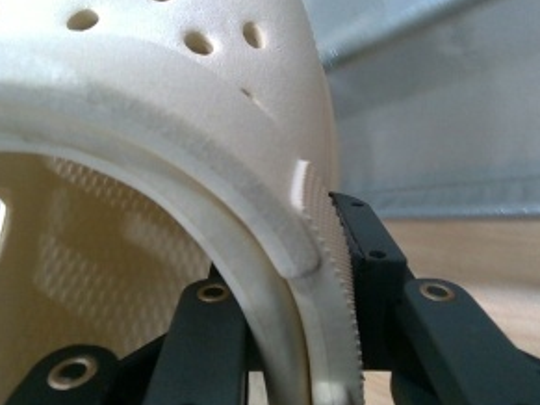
Farther one, point <10, 300> or point <310, 309>?
1. point <310, 309> 2. point <10, 300>
2
From this vantage point, how far off is point <227, 235>?
1. 0.5 inches 2. 0.9 inches 3. 1.5 inches 4. 2.6 inches
4
Find the distance between point <227, 235> and point <10, 300>.
1. 3.9 inches 2. 6.8 inches 3. 2.3 inches 4. 11.6 inches
1
Which of point <438, 294> or point <459, 114> is the shorter distance from the camera?
1. point <438, 294> 2. point <459, 114>
1
Depth of point <388, 2> from the viewer?
1. 36.2 inches 2. 18.8 inches
2
please estimate depth for point <527, 233>
1. 10.7 inches 2. 16.3 inches
1
Straight-line distance, point <527, 233> to point <459, 114>?
1. 4.9 inches 2. 2.4 inches
1
Estimate how far point <438, 294> lies from point <388, 2> in the physical scene.
1. 13.1 inches 2. 19.3 inches
2
